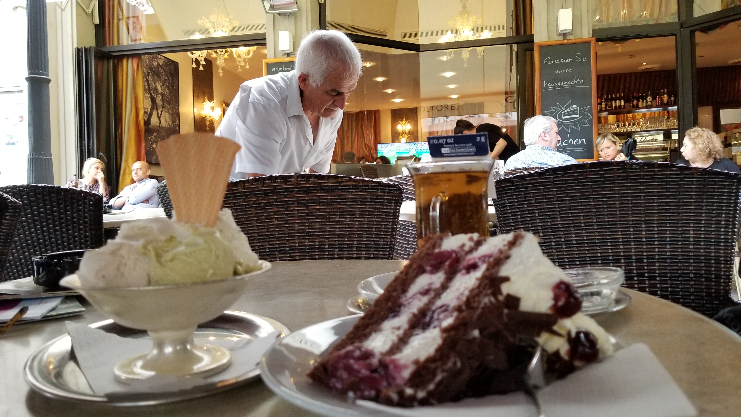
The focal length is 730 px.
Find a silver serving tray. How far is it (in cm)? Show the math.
Position in the image: (613, 306)
Endpoints: (344, 304), (631, 300)
Size in the image = sqrt((631 - 344)^2 + (304 - 300)^2) = 287 px
Real size: about 23.0 cm
Depth = focal length * real size / size in the image = 730 * 23.0 / 287 = 58.5 cm
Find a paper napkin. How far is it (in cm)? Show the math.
Position in the image: (119, 348)
Endpoints: (78, 360), (259, 363)
Size in the image = sqrt((259 - 78)^2 + (363 - 360)^2) = 181 px
Real size: about 11.3 cm
Depth = focal length * real size / size in the image = 730 * 11.3 / 181 = 45.6 cm
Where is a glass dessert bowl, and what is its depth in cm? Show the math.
Position in the image: (169, 323)
Endpoints: (61, 284), (270, 268)
Size in the image = sqrt((270 - 61)^2 + (284 - 268)^2) = 210 px
Real size: about 12.3 cm
Depth = focal length * real size / size in the image = 730 * 12.3 / 210 = 42.8 cm
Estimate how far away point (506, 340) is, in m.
0.38
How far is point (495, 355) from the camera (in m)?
0.37
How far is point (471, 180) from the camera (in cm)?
72.0
